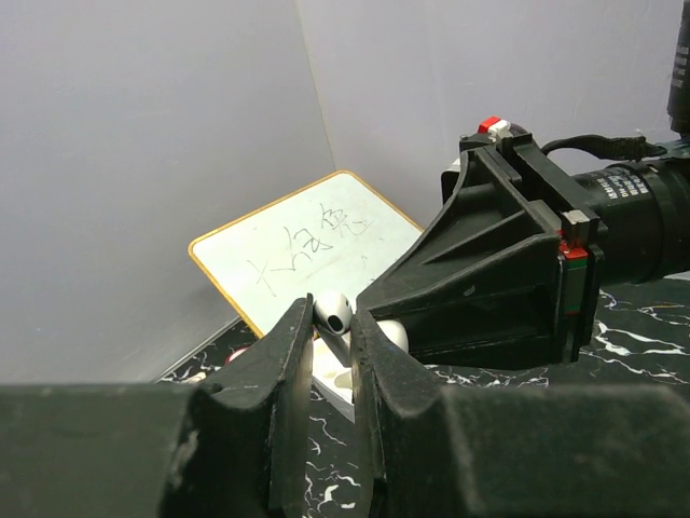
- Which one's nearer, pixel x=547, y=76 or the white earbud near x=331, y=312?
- The white earbud near x=331, y=312
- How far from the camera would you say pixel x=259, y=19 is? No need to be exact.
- 634 mm
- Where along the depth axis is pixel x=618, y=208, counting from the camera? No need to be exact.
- 182 mm
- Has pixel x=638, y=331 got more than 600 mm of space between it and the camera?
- No
